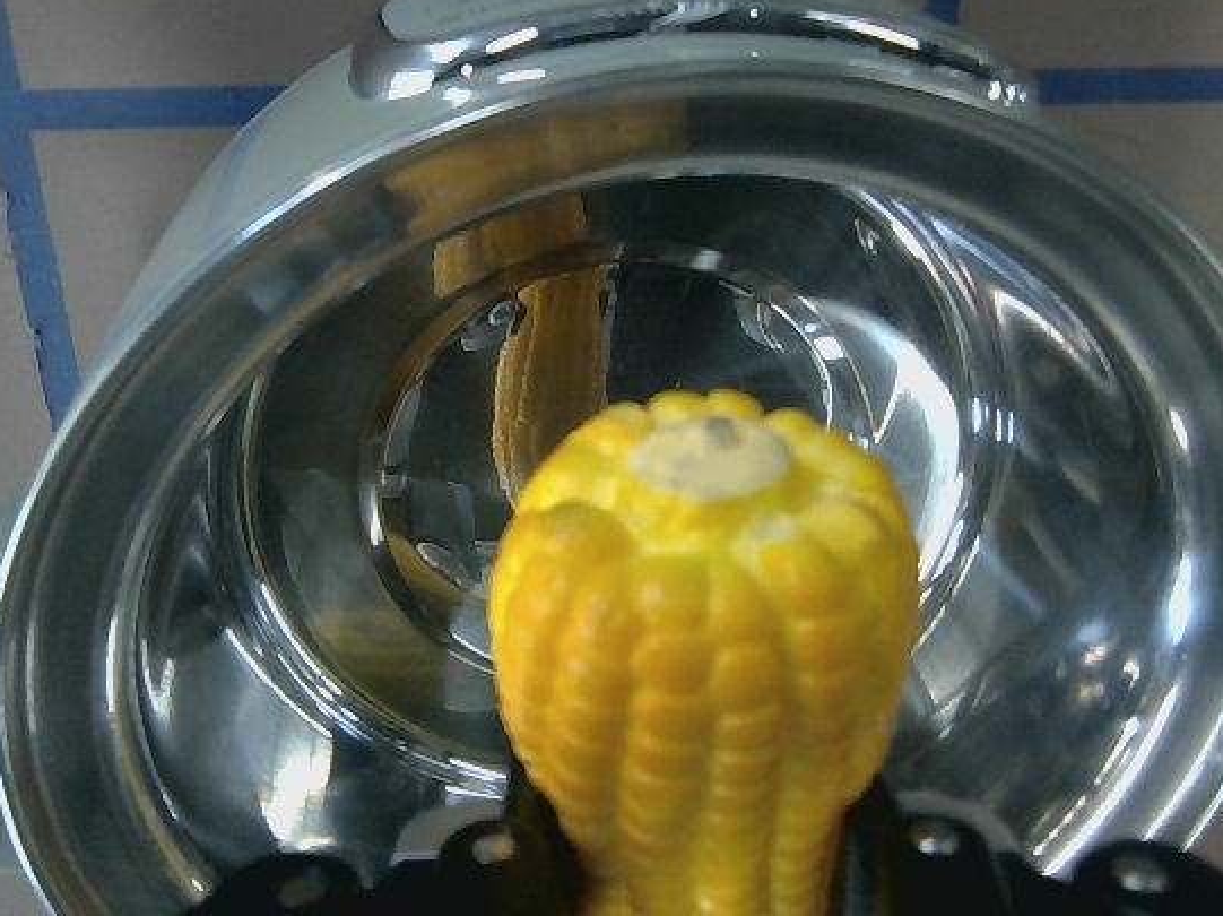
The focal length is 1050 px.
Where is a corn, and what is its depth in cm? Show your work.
Position in the image: (706, 605)
Edge pixels: (493, 653), (909, 653)
Span in the image = 909 - 493 = 416 px
Real span ~ 4.5 cm
Depth = focal length * real span / span in the image = 1050 * 4.5 / 416 = 11.4 cm
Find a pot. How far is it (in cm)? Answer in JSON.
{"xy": [625, 163], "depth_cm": 15.2}
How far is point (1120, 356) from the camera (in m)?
0.188
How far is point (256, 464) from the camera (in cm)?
23.4
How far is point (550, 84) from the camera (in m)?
0.144
